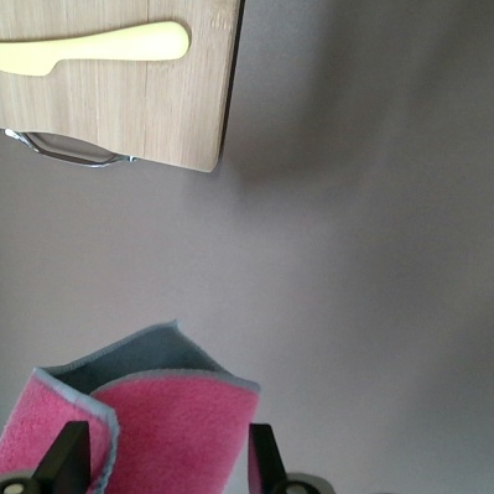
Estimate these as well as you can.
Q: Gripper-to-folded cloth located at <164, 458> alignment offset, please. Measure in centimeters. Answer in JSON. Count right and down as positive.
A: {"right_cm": -0.2, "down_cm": 0.2}
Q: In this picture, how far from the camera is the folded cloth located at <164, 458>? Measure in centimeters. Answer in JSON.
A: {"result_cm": 16.1}
